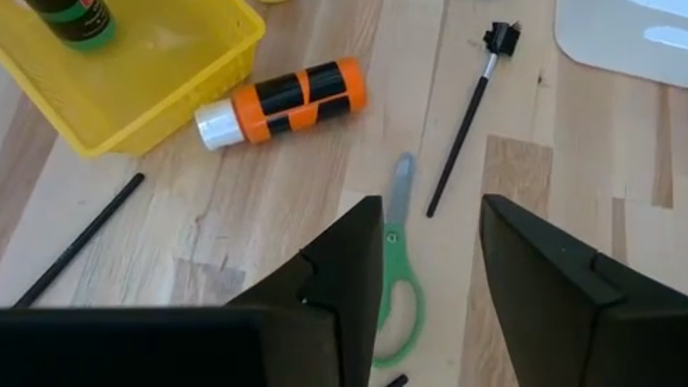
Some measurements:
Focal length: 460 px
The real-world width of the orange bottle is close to 3.0 cm.
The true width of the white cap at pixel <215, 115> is 2.2 cm.
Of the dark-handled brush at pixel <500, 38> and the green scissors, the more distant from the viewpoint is the dark-handled brush.
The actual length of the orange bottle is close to 9.7 cm.
